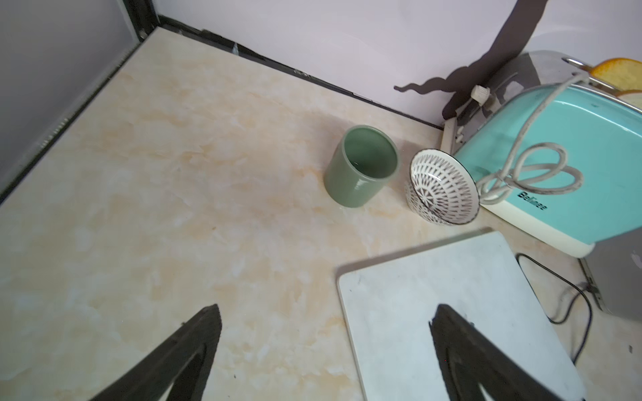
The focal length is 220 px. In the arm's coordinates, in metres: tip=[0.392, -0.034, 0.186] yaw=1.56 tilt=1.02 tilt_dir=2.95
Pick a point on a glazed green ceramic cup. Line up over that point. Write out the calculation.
Glazed green ceramic cup: at (364, 163)
Going straight down, the gripper lands at: (278, 327)
Error right in the picture ≈ 0.102 m
Error up in the picture ≈ 0.196 m
Picture right, in the arm's axes = (cos(yaw), sin(yaw)) = (cos(1.56), sin(1.56)) = (0.011, 1.000)
Picture up, in the arm's axes = (-sin(yaw), cos(yaw)) = (-1.000, 0.011)
Move = error right × picture right + error up × picture up = 0.102 × (0.011, 1.000) + 0.196 × (-1.000, 0.011) = (-0.195, 0.104) m
Goal = tip + move = (0.392, -0.034) + (-0.195, 0.104) = (0.197, 0.070) m
Distance to move = √((-0.195)² + 0.104²) = 0.221 m
Lined up before the move (within 0.02 m)? 0.221 ≥ 0.02, so no
